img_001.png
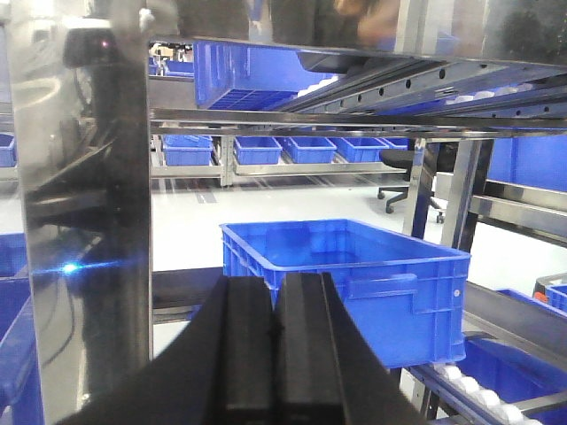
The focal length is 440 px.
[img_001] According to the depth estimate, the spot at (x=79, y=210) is 20 cm from the camera.
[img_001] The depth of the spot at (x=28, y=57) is 19 cm.
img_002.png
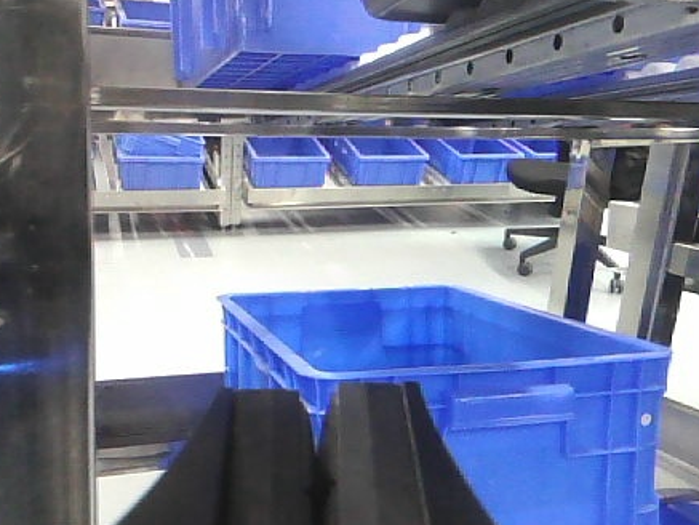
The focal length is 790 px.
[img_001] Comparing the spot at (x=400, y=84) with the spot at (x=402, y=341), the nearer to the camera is the spot at (x=400, y=84).
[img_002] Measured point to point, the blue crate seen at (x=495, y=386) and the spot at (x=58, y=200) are 51 cm apart.
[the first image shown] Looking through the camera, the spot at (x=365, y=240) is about 95 cm away.
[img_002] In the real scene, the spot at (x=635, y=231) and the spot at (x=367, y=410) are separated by 99 cm, point to point.
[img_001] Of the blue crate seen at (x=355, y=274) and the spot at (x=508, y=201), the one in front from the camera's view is the blue crate seen at (x=355, y=274).
